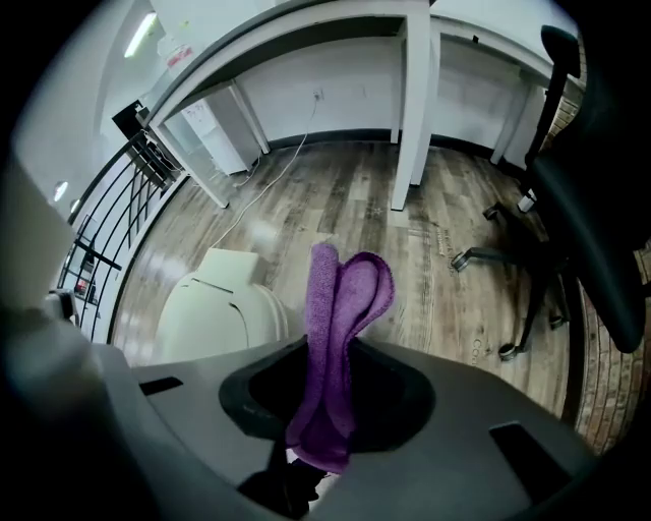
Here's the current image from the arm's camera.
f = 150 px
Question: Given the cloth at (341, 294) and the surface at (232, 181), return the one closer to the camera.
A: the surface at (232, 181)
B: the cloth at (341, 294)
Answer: B

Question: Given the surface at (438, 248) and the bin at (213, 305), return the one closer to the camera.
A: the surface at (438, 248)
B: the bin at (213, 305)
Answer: B

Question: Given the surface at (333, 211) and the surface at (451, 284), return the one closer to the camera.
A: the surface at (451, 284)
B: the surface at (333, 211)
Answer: A

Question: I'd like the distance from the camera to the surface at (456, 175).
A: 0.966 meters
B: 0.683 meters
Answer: B

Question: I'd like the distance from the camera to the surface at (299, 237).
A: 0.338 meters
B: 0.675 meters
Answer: B

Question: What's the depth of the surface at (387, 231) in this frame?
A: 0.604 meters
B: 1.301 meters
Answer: A

